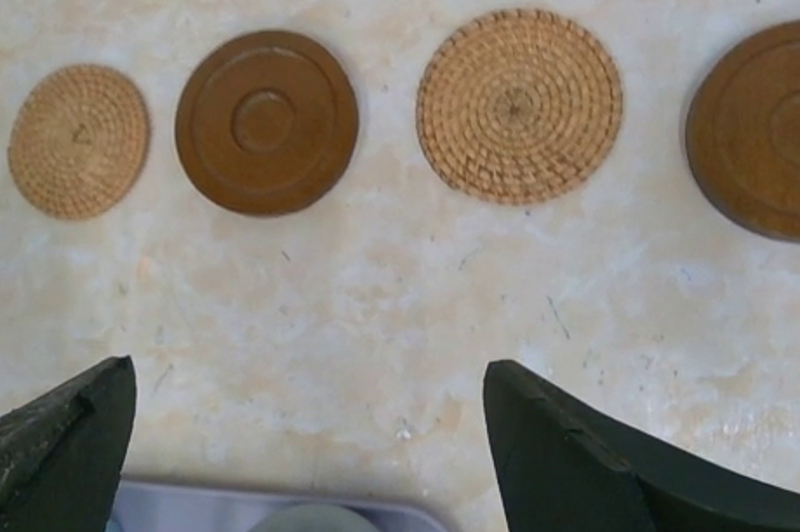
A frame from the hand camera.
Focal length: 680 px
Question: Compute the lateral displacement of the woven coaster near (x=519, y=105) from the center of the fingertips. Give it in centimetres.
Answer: Right 10.7 cm

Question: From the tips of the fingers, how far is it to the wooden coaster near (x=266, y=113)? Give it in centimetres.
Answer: 27.3 cm

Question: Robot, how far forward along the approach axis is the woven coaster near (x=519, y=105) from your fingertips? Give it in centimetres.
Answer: 22.4 cm

